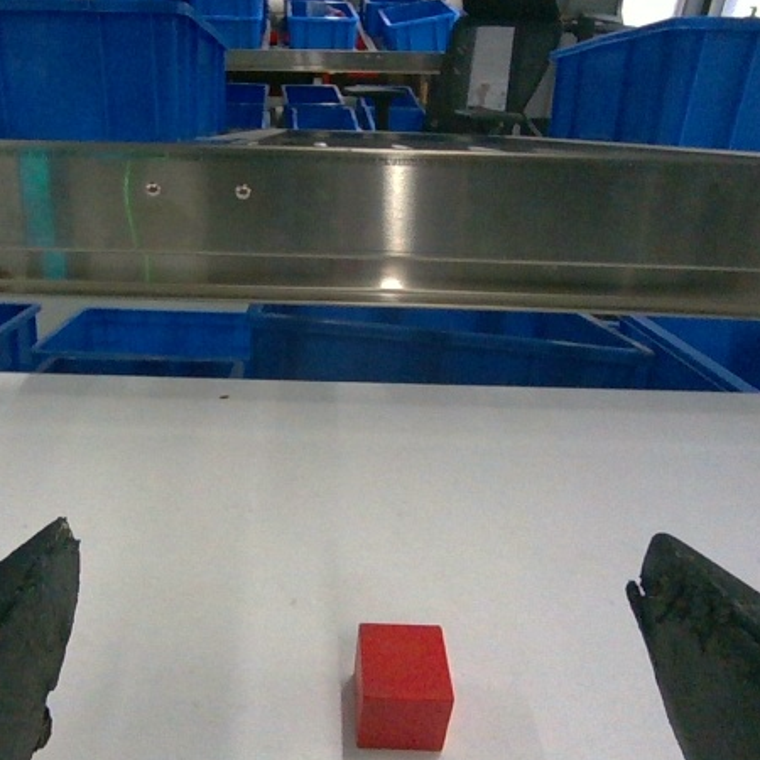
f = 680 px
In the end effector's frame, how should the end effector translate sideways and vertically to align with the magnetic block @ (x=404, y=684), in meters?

right: 0.031 meters / down: 0.158 meters

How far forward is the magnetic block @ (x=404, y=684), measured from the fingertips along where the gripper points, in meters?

0.093 meters

